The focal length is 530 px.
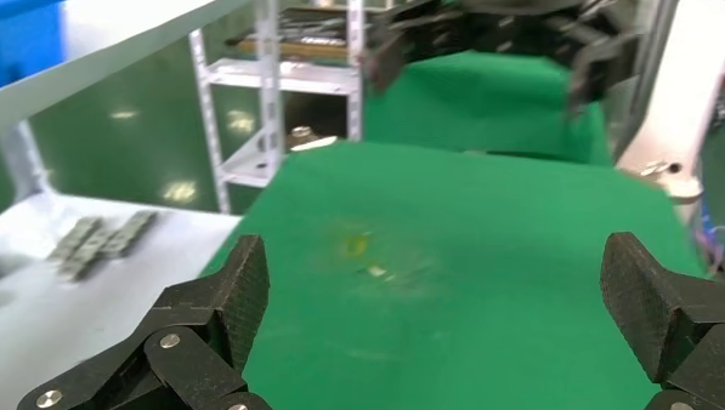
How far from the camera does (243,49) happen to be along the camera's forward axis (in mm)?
1506

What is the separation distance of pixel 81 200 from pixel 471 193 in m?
0.633

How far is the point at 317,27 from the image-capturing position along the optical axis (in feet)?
5.139

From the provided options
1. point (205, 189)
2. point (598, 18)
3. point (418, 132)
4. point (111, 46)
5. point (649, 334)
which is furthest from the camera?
point (205, 189)

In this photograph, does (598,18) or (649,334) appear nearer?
(649,334)

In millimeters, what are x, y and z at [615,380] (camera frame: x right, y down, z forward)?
(236, 164, 475)

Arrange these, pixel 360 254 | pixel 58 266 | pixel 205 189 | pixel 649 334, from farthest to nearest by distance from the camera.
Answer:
1. pixel 205 189
2. pixel 58 266
3. pixel 360 254
4. pixel 649 334

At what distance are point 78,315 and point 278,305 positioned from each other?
11.58 inches

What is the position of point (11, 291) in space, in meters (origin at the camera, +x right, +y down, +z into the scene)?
(-0.456, 0.114, 0.712)

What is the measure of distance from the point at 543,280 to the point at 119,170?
2.205 meters

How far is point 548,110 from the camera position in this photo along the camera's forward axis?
49.28 inches

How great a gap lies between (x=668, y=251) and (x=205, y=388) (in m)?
0.673

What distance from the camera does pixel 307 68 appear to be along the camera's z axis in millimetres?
1464

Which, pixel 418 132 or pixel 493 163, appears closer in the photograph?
pixel 493 163

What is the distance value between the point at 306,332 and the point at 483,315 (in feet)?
0.601

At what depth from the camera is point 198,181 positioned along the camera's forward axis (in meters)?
2.306

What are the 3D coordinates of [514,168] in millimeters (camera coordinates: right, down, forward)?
(235, -57, 803)

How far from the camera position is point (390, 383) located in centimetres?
47.3

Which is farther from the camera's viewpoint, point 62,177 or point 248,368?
point 62,177

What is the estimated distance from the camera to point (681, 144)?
4.632 feet

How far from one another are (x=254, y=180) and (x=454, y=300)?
1101 mm

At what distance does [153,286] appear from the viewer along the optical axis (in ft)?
2.371

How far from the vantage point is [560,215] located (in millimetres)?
697
